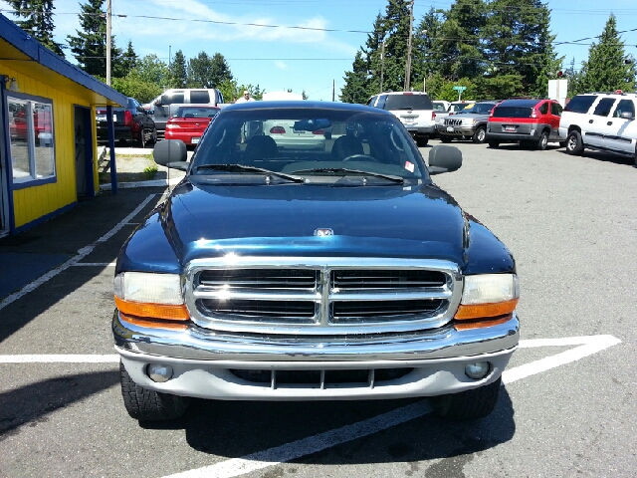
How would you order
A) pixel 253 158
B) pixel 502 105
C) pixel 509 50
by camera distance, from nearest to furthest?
pixel 253 158
pixel 502 105
pixel 509 50

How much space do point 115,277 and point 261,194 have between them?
0.98 m

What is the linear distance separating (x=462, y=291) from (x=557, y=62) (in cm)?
7493

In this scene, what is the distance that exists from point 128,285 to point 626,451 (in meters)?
2.69

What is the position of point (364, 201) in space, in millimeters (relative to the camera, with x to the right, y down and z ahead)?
(262, -211, 3506)

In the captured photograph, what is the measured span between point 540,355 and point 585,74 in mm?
69265

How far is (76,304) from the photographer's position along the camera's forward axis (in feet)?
19.0

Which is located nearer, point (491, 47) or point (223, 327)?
point (223, 327)

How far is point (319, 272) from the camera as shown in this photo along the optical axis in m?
2.82

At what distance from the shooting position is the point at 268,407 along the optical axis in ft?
12.2

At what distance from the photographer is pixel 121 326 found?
2938 mm

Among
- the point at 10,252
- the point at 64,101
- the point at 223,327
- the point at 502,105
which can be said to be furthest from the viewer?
the point at 502,105

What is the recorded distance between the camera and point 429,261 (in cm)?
287

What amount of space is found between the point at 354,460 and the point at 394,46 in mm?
80252

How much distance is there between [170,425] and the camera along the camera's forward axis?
3.47 m

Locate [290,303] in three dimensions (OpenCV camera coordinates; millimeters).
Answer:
(-131, 298, 2871)

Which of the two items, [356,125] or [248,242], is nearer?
[248,242]

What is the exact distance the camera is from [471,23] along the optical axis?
242 feet

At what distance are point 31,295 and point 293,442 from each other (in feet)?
12.8

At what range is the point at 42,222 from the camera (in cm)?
1021

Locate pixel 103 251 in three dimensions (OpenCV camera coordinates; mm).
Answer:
(-2829, 163, 8133)

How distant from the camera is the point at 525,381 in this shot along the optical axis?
4.14 meters
